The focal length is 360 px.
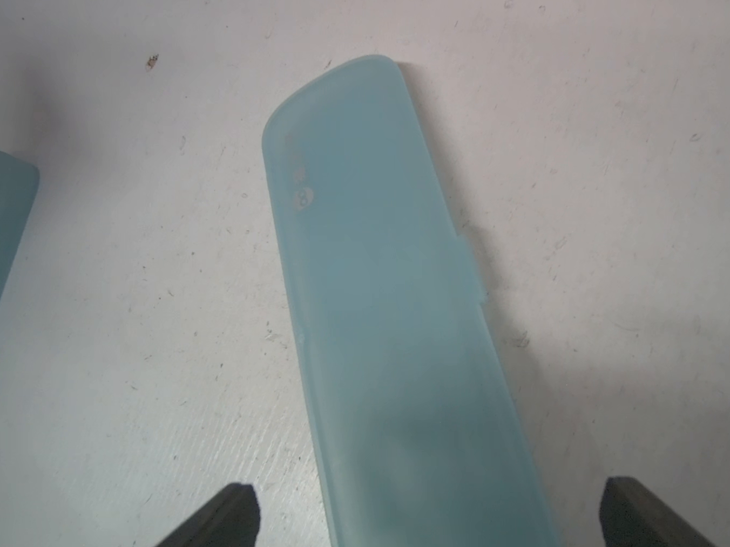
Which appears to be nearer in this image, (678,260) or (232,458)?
(678,260)

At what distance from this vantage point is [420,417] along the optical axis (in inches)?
4.93

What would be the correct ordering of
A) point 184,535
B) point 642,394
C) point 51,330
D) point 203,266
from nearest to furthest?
point 184,535 < point 642,394 < point 203,266 < point 51,330

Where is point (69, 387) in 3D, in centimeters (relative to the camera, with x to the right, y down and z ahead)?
(-15.6, 5.7, 20.6)

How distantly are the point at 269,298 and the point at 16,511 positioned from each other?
0.172 meters

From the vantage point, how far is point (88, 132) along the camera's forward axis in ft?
0.841

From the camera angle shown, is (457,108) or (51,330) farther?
(51,330)

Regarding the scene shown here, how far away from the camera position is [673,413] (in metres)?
0.105

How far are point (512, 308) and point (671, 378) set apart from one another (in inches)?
2.07

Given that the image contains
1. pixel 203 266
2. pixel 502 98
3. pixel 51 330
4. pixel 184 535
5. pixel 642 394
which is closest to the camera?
pixel 184 535

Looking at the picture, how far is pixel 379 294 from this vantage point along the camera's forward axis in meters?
0.143

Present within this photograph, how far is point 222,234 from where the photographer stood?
0.193 metres

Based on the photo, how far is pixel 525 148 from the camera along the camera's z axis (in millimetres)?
144

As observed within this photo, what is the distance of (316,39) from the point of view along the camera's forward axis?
0.661 ft

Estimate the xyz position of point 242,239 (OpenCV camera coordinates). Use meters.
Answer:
(-0.060, -0.016, 0.187)

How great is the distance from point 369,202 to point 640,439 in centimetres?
12.5

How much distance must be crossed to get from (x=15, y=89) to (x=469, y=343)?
0.382m

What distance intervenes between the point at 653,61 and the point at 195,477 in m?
0.249

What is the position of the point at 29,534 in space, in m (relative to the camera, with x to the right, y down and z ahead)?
(-0.166, 0.121, 0.194)

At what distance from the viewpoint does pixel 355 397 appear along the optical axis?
13.6 cm

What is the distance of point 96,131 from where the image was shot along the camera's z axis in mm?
253

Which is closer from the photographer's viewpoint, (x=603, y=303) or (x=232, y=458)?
(x=603, y=303)

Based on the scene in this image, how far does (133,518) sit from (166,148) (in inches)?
7.10
